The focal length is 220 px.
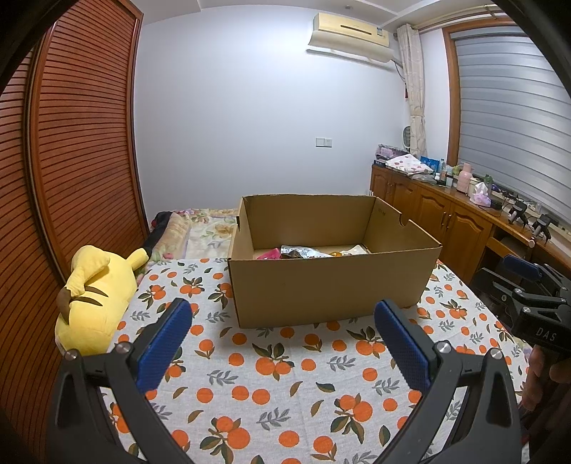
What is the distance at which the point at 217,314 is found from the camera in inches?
12.46

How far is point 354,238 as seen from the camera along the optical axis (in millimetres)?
510

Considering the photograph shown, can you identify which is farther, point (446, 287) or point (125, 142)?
point (125, 142)

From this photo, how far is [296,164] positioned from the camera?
2.107m

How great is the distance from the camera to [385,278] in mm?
276

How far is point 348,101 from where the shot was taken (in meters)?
1.863

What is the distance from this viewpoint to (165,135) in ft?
5.662

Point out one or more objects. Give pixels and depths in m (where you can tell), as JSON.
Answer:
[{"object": "orange-print cloth", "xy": [271, 371], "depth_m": 0.234}, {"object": "yellow plush toy", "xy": [94, 295]}, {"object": "slatted wooden wardrobe", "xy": [71, 171]}, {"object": "open cardboard box", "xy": [328, 286], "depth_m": 0.267}]

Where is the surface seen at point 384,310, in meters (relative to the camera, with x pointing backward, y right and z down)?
(-0.097, 0.050, 0.036)

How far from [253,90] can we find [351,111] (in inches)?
39.61

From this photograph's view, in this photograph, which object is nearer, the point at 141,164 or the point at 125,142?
the point at 125,142

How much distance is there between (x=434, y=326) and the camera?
279 millimetres

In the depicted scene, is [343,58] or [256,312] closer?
[256,312]

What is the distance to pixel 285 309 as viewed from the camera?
28.1 centimetres

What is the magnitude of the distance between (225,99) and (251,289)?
201.7 cm

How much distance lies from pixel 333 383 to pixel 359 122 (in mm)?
2349

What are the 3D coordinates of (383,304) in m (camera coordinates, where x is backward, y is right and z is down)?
(-0.100, 0.050, 0.034)

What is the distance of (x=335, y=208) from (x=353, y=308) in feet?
0.791
